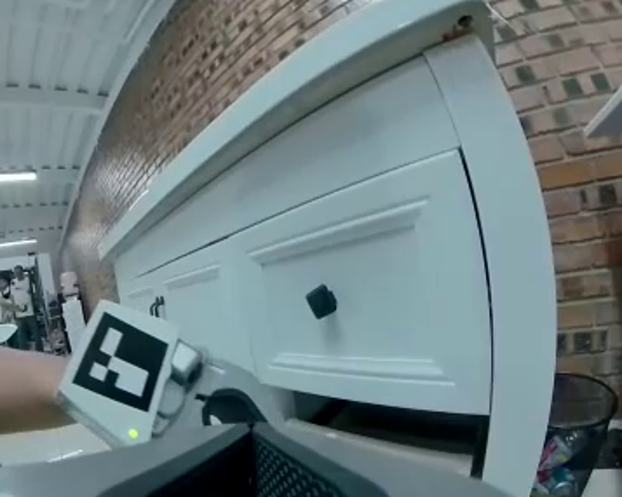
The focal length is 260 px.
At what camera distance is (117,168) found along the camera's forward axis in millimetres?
1776

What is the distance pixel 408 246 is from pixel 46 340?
4615mm

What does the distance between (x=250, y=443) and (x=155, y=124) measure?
5.796ft

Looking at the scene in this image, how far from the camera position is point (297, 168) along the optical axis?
0.961 ft

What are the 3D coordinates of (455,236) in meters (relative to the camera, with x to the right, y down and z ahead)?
(0.115, -0.012, 0.208)

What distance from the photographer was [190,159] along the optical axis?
13.62 inches

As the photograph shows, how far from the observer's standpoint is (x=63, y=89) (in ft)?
5.680

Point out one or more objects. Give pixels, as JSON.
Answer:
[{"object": "waste basket", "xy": [572, 438]}]

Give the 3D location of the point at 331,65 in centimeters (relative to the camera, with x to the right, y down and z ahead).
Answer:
(2.4, -16.2, 22.1)

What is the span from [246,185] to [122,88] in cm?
234.1

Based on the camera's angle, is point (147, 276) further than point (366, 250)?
Yes

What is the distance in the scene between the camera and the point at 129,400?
0.389 feet

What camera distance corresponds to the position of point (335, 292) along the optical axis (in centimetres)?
27.2

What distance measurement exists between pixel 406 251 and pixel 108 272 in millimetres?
2756

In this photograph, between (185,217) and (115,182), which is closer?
(185,217)

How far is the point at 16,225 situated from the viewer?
104.36 inches

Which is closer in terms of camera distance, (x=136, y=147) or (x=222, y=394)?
(x=222, y=394)

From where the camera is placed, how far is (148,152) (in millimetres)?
1428
